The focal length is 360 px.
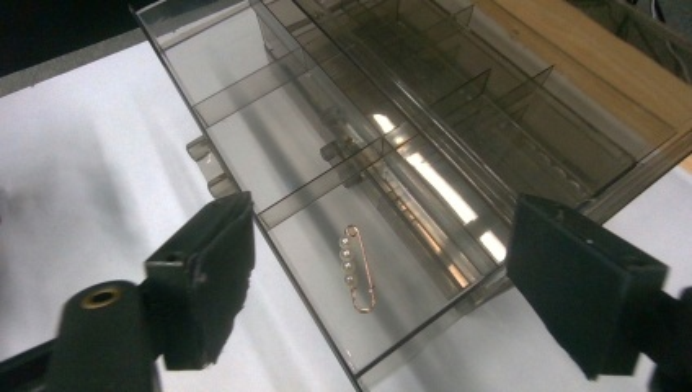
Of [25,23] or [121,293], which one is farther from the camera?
[25,23]

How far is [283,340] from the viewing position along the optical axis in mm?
205

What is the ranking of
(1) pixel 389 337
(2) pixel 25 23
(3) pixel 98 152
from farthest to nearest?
(2) pixel 25 23 > (3) pixel 98 152 > (1) pixel 389 337

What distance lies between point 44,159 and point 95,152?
0.125 feet

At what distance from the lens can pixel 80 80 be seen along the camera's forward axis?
0.993 ft

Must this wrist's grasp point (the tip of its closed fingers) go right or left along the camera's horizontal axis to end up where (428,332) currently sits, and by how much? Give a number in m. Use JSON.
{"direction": "right", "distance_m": 0.019}

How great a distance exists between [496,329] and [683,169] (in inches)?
7.12

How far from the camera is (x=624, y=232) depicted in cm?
22.6

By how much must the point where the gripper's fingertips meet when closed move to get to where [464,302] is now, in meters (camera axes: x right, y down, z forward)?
(0.031, 0.030, 0.007)

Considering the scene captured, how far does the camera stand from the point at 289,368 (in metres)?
0.199

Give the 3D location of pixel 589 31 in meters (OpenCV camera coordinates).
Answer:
(0.131, -0.087, 0.188)

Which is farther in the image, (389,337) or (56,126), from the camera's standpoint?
(56,126)

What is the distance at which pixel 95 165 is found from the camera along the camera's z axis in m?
0.263

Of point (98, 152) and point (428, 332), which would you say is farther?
point (98, 152)

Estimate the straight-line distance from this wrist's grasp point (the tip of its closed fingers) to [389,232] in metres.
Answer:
0.122

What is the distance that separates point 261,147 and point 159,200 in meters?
0.081

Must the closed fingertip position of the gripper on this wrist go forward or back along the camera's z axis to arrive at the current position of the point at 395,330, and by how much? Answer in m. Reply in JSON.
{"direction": "forward", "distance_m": 0.093}

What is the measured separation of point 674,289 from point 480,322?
11.8 centimetres

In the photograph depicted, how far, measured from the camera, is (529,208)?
86 millimetres

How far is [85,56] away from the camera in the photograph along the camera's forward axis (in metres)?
1.065

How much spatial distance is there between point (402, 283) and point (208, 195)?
0.146m

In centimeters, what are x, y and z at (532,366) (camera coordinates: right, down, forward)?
(10.4, 9.4, 19.5)

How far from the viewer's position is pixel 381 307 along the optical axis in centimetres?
21.2

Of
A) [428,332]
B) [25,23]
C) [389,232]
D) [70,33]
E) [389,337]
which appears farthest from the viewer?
[70,33]

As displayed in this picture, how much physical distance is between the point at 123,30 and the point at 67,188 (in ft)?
3.620

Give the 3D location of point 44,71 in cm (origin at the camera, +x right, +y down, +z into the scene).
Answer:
(-88.1, -36.5, 103.2)

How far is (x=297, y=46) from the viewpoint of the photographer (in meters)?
0.192
